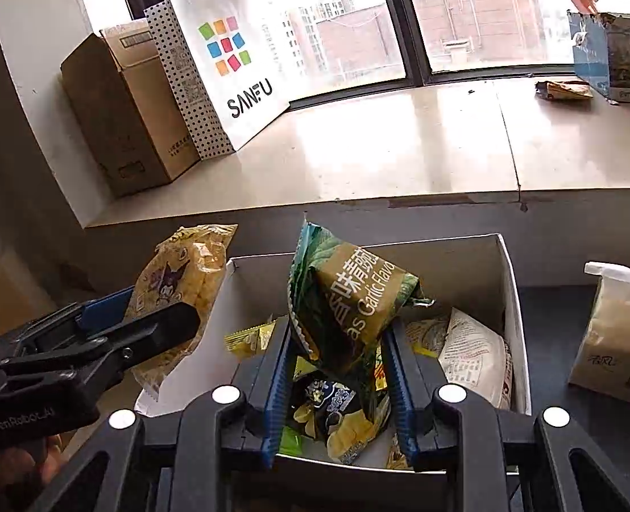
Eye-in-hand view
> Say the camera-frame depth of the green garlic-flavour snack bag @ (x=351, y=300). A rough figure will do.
Around 10 cm
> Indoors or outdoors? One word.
Indoors
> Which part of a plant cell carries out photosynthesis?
The chloroplast
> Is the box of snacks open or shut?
Open
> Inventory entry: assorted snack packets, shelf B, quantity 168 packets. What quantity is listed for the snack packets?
The listed quantity is 168 packets.
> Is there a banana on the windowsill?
No, there is no banana on the windowsill.
